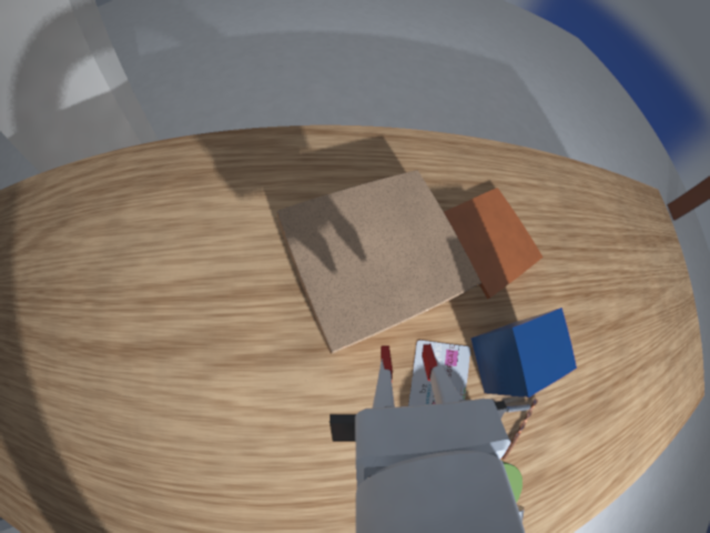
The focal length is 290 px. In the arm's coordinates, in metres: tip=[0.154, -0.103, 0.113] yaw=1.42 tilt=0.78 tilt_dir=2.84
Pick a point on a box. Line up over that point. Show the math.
Box: at (374, 257)
Where the gripper would land if lowered straight down: (383, 354)
Offset right in the image ≈ -0.012 m
Offset up in the image ≈ 0.077 m
Image right, in the arm's axes = (cos(yaw), sin(yaw)) = (cos(1.42), sin(1.42)) = (0.150, 0.989)
Image up, in the arm's axes = (-sin(yaw), cos(yaw)) = (-0.989, 0.150)
Move = offset right × image right + offset up × image up = -0.012 × (0.150, 0.989) + 0.077 × (-0.989, 0.150) = (-0.078, 0.000) m
New position = tip + move = (0.154, -0.103) + (-0.078, 0.000) = (0.076, -0.103) m
Distance to move = √((-0.078)² + 0.000²) = 0.078 m
Lined up to begin with (within 0.02 m)? 0.078 ≥ 0.02, so no
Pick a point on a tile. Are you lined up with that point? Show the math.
Tile: at (493, 240)
Where the gripper would land if lowered straight down: (383, 354)
Offset right in the image ≈ 0.125 m
Offset up in the image ≈ 0.112 m
Image right, in the arm's axes = (cos(yaw), sin(yaw)) = (cos(1.42), sin(1.42)) = (0.150, 0.989)
Image up, in the arm's axes = (-sin(yaw), cos(yaw)) = (-0.989, 0.150)
Move = offset right × image right + offset up × image up = 0.125 × (0.150, 0.989) + 0.112 × (-0.989, 0.150) = (-0.092, 0.140) m
New position = tip + move = (0.154, -0.103) + (-0.092, 0.140) = (0.062, 0.037) m
Distance to move = √((-0.092)² + 0.140²) = 0.168 m
Lined up (within 0.02 m)? 0.168 ≥ 0.02, so no
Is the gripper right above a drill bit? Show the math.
Drill bit: at (517, 408)
Where the gripper would land if lowered straight down: (383, 354)
Offset right in the image ≈ 0.134 m
Offset up in the image ≈ -0.064 m
Image right, in the arm's axes = (cos(yaw), sin(yaw)) = (cos(1.42), sin(1.42)) = (0.150, 0.989)
Image up, in the arm's axes = (-sin(yaw), cos(yaw)) = (-0.989, 0.150)
Move = offset right × image right + offset up × image up = 0.134 × (0.150, 0.989) + (-0.064) × (-0.989, 0.150) = (0.083, 0.123) m
New position = tip + move = (0.154, -0.103) + (0.083, 0.123) = (0.237, 0.020) m
Distance to move = √(0.083² + 0.123²) = 0.148 m
Lined up (within 0.02 m)? 0.148 ≥ 0.02, so no
